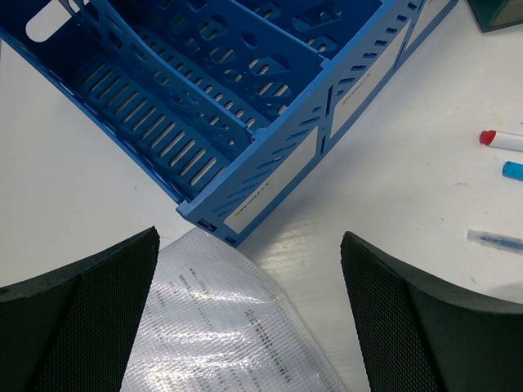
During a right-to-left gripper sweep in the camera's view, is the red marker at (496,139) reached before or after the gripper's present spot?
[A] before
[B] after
A

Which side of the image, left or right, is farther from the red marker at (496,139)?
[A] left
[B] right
A

